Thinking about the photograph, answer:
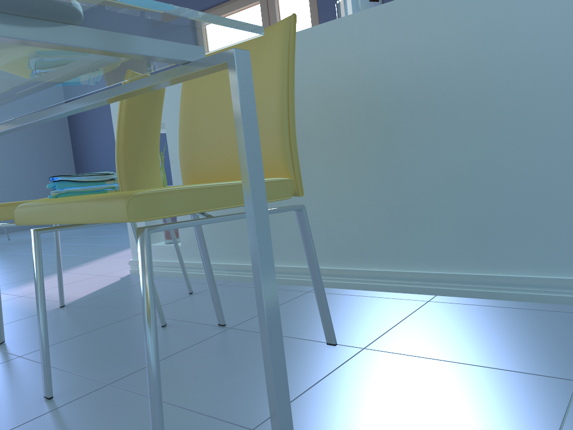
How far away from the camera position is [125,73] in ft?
2.73

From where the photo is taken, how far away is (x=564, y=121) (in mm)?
1124

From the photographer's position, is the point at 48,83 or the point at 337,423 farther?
the point at 48,83

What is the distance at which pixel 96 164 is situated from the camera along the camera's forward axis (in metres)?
6.17

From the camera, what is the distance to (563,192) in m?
1.15

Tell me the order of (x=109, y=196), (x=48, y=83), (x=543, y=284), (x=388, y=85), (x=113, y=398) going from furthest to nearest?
1. (x=388, y=85)
2. (x=543, y=284)
3. (x=113, y=398)
4. (x=48, y=83)
5. (x=109, y=196)

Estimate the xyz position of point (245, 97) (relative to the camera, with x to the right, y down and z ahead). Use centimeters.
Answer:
(-5, -16, 66)

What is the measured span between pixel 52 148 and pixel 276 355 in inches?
251

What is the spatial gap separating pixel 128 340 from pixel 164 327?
4.2 inches

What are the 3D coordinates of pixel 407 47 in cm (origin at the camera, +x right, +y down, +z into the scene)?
(32, -45, 132)

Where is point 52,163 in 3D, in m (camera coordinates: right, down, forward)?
(-2.95, -0.64, 6.24)

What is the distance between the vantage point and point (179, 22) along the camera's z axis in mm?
599

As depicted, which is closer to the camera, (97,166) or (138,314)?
(138,314)

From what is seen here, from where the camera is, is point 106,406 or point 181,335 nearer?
point 106,406

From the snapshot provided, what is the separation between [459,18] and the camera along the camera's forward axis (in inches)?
48.4

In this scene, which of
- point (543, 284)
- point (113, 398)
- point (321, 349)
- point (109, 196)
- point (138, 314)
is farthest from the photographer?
point (138, 314)

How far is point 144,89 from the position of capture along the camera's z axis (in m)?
0.79

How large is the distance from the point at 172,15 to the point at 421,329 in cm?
84

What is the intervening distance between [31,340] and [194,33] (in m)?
1.09

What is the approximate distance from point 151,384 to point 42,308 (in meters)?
0.36

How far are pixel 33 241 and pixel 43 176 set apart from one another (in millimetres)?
5808

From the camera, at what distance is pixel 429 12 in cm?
127

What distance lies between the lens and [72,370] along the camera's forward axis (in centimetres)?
110
